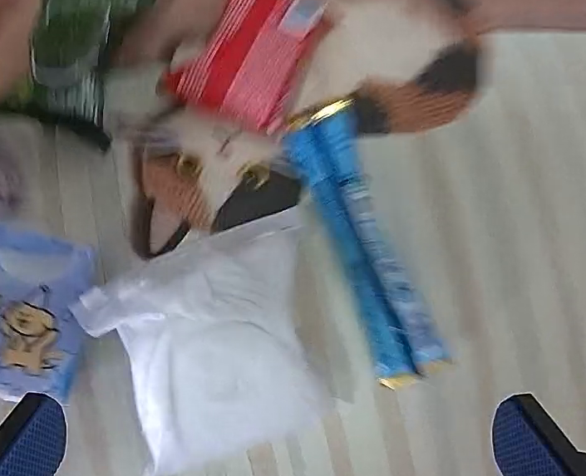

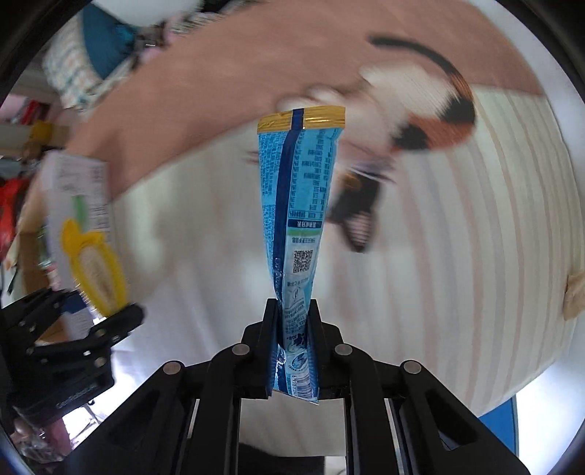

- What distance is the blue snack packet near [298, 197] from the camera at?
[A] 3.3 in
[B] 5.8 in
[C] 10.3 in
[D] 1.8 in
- A
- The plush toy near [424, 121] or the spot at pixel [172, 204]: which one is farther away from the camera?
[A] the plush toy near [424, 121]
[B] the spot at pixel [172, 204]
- B
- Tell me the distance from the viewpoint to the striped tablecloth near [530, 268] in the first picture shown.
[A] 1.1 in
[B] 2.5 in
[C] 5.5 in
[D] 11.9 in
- D
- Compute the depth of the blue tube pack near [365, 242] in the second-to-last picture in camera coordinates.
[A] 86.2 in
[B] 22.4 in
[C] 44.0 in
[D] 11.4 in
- D
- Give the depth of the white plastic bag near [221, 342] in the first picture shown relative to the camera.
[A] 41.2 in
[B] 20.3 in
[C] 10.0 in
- C
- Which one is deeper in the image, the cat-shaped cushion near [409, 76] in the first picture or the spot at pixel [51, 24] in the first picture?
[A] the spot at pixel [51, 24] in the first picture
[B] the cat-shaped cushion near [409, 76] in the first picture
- B
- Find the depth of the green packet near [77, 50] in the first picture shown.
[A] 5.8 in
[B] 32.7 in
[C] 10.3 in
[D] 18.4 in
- C
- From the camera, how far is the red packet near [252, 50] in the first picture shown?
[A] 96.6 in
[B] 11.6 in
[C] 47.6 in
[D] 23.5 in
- B
